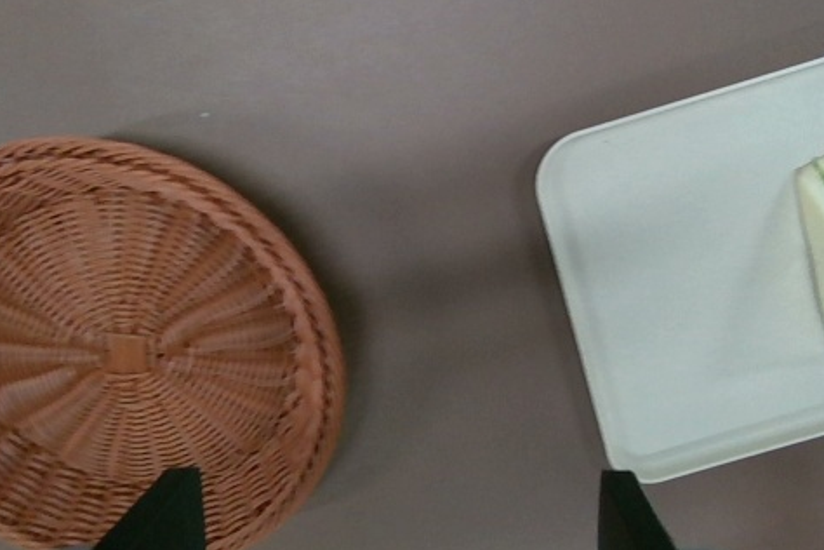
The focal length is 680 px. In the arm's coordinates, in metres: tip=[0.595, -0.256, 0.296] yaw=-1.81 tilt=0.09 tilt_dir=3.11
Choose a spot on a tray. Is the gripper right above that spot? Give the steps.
Tray: at (659, 274)
Going straight down, the gripper lands at: (427, 231)
Error right in the picture ≈ 0.157 m
Error up in the picture ≈ -0.034 m
Picture right, in the arm's axes = (cos(yaw), sin(yaw)) = (cos(-1.81), sin(-1.81)) = (-0.237, -0.972)
Picture up, in the arm's axes = (-sin(yaw), cos(yaw)) = (0.972, -0.237)
Move = error right × picture right + error up × picture up = 0.157 × (-0.237, -0.972) + (-0.034) × (0.972, -0.237) = (-0.070, -0.145) m
New position = tip + move = (0.595, -0.256) + (-0.070, -0.145) = (0.525, -0.401) m
Distance to move = √((-0.070)² + (-0.145)²) = 0.161 m
Lined up (within 0.02 m)? 0.161 ≥ 0.02, so no
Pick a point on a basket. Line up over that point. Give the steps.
Basket: at (105, 342)
Going straight down, the gripper lands at: (427, 231)
Error right in the picture ≈ -0.218 m
Error up in the picture ≈ -0.070 m
Picture right, in the arm's axes = (cos(yaw), sin(yaw)) = (cos(-1.81), sin(-1.81)) = (-0.237, -0.972)
Picture up, in the arm's axes = (-sin(yaw), cos(yaw)) = (0.972, -0.237)
Move = error right × picture right + error up × picture up = -0.218 × (-0.237, -0.972) + (-0.070) × (0.972, -0.237) = (-0.016, 0.228) m
New position = tip + move = (0.595, -0.256) + (-0.016, 0.228) = (0.579, -0.028) m
Distance to move = √((-0.016)² + 0.228²) = 0.229 m
Lined up before the move (within 0.02 m)? 0.229 ≥ 0.02, so no
